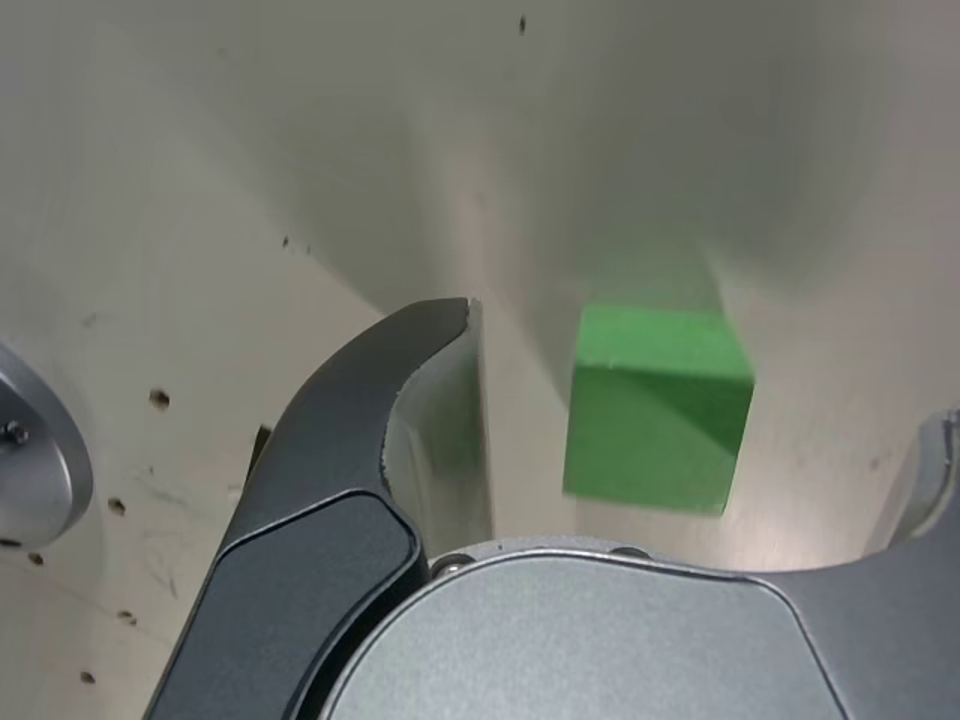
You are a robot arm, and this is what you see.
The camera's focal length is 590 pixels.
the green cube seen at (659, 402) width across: 4 cm.
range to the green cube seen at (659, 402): 14 cm.
